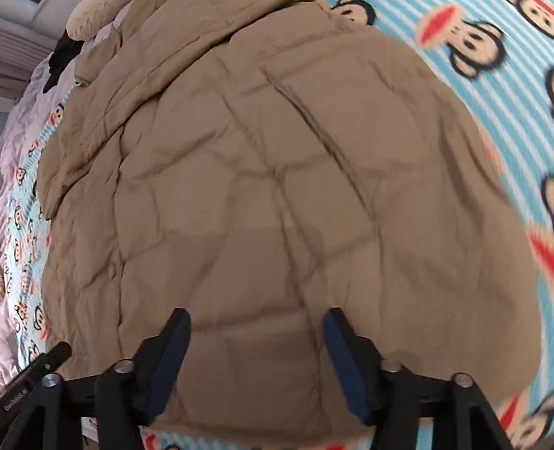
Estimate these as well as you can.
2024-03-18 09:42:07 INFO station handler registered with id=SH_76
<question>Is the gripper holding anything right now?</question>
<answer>Nothing appears to be gripped</answer>
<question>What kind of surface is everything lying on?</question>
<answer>A patterned cloth with cartoon prints</answer>
<question>how much further back is the spot at (x=170, y=251) compared to the coat located at (x=285, y=176)
Use inches. Just the number.</question>
<answer>1.0</answer>
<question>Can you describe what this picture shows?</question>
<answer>A brown garment with stitched seams is spread out over colourful printed fabric, with black gripper fingers in view at the bottom.</answer>
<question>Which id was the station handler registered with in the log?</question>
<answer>The station handler was registered with the id SH_76.</answer>
